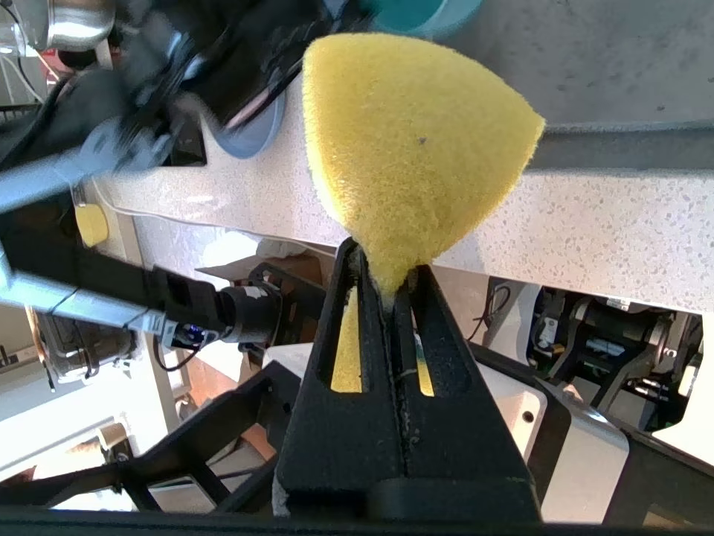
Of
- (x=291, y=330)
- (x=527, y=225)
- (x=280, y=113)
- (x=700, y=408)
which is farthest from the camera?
(x=700, y=408)

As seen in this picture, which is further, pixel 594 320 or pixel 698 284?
pixel 594 320

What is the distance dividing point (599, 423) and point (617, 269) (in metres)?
0.16

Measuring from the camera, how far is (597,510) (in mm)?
465

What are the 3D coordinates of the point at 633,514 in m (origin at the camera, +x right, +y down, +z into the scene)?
(0.252, 0.226, 0.446)

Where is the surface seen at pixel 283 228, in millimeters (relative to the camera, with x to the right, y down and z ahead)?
(-106, -55, 676)

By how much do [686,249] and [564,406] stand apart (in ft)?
0.66

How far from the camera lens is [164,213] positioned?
0.94 meters

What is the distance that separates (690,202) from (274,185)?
47.8 cm

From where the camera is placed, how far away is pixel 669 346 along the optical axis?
1103 mm

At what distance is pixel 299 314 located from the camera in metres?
0.73

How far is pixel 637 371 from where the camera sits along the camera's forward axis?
1083mm

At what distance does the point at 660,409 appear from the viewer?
1.09m

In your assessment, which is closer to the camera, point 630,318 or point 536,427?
point 536,427

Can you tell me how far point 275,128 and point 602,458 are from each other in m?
0.52

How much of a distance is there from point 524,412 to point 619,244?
207mm

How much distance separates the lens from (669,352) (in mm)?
1093

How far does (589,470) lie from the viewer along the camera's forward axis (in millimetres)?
467

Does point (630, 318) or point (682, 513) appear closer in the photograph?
point (682, 513)

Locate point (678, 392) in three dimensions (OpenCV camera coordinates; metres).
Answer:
(0.700, 0.272, 1.069)

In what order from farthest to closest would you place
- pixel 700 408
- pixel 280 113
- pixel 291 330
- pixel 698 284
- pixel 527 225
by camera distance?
pixel 700 408 → pixel 291 330 → pixel 280 113 → pixel 527 225 → pixel 698 284

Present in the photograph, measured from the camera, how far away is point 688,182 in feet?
1.18

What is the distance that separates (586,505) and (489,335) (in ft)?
2.88
